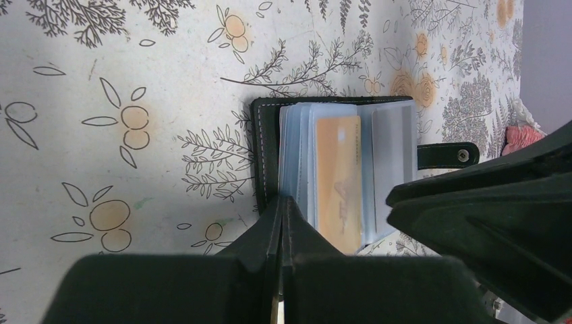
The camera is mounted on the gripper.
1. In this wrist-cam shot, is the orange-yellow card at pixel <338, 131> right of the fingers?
yes
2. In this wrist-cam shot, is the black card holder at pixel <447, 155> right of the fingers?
yes
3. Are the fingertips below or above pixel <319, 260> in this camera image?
The fingertips appear above pixel <319, 260> in the camera image.
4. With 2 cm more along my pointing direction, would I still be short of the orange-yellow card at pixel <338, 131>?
yes
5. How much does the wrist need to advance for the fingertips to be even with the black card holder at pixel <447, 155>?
For the fingertips to be even with the black card holder at pixel <447, 155>, the arm must advance 69 mm.
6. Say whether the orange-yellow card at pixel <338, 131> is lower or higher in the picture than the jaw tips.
In the picture, the orange-yellow card at pixel <338, 131> appears higher than the jaw tips.
